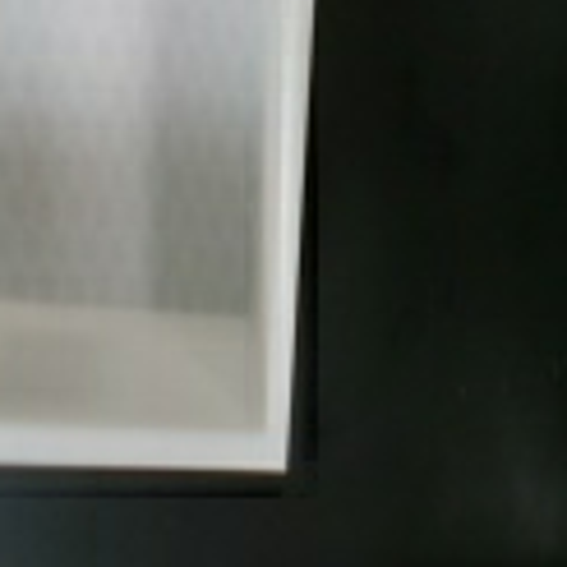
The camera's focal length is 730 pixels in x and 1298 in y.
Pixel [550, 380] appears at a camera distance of 21 centimeters.
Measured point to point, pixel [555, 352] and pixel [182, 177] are 11 centimeters apart.
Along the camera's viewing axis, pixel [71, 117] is 18 centimeters out.
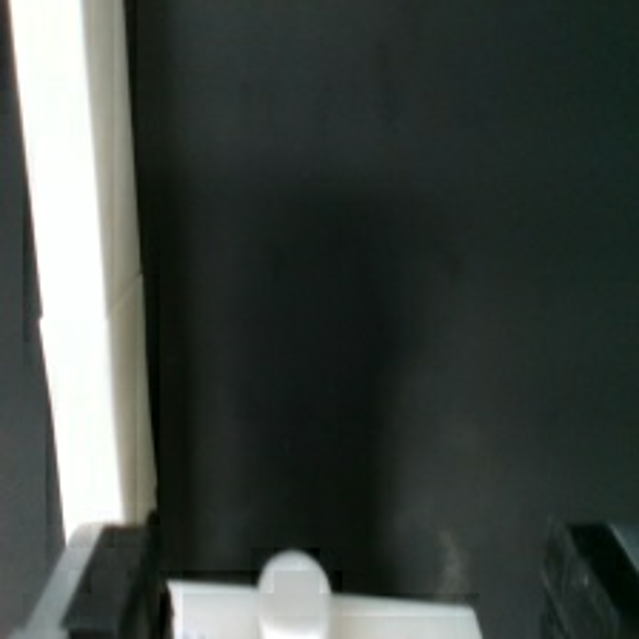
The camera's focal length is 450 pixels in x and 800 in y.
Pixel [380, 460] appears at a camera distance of 19 centimeters.
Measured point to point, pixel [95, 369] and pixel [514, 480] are 16 centimeters apart.
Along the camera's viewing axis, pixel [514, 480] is 19 centimeters out.
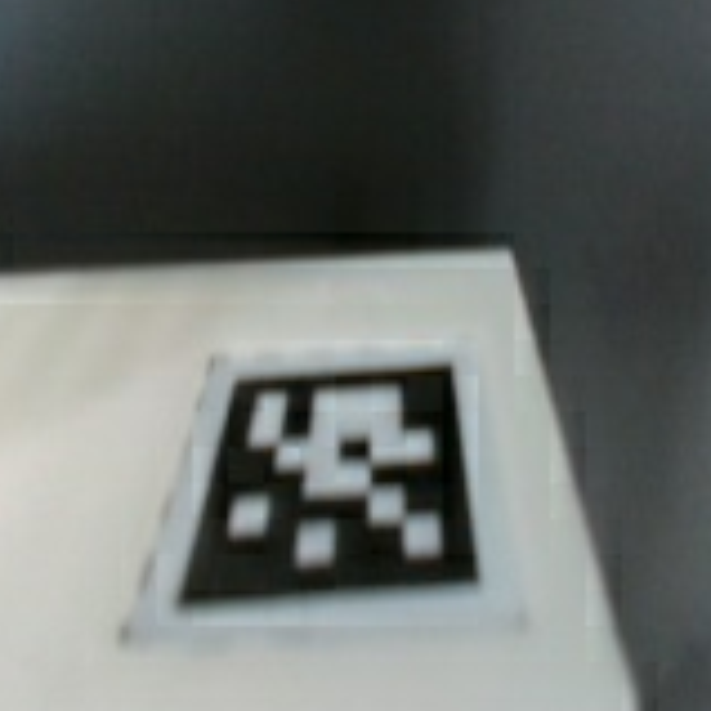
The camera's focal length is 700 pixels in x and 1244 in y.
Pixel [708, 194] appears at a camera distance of 10 centimeters.
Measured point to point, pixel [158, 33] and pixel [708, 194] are 8 centimeters apart.
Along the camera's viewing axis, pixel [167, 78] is 10 centimeters out.
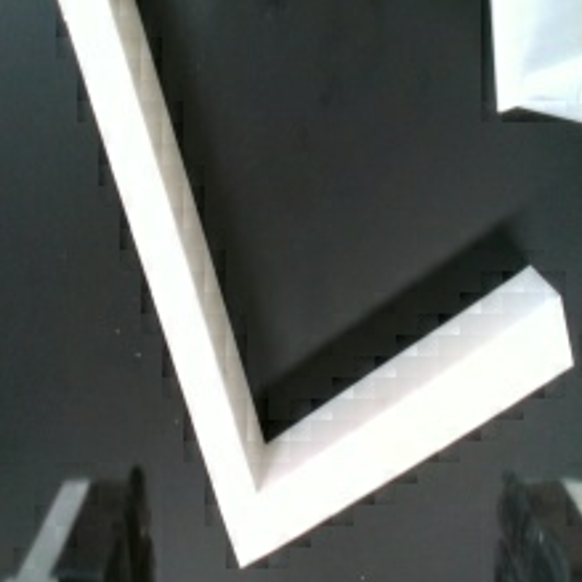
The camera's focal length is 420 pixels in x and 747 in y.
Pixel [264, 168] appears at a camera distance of 22 centimeters.
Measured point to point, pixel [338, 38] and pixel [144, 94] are 9 centimeters apart.
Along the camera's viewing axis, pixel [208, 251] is 23 centimeters out.
